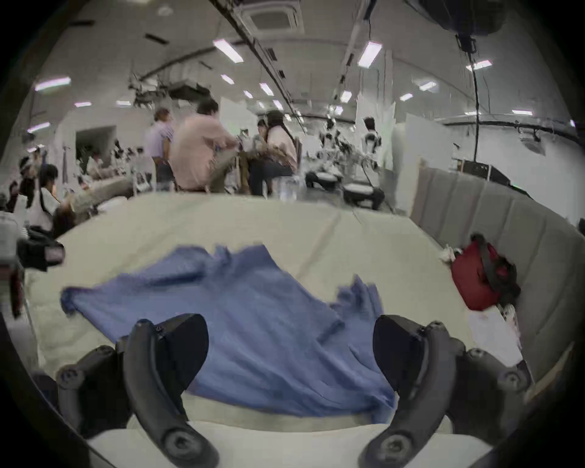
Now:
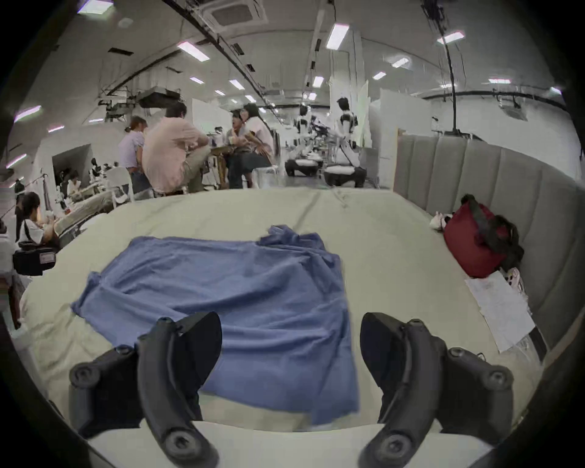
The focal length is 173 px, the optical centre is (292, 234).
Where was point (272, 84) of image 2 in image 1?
[301, 94]
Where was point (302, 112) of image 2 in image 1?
[328, 126]
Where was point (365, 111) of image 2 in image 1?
[389, 133]
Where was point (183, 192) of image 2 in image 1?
[205, 191]
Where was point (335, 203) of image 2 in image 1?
[355, 227]
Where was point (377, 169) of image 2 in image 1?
[395, 192]
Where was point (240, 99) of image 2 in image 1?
[268, 103]
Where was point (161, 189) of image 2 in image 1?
[185, 185]
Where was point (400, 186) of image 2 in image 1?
[416, 215]
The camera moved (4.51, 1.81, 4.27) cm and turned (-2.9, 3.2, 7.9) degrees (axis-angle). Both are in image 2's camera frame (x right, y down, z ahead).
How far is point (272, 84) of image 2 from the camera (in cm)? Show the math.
Same point in image 1: (301, 94)
Lens distortion: too large to triangulate
Depth ≈ 590.3 cm
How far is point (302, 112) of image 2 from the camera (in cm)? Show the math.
Same point in image 1: (328, 126)
Lens distortion: too large to triangulate
Depth ≈ 301.4 cm
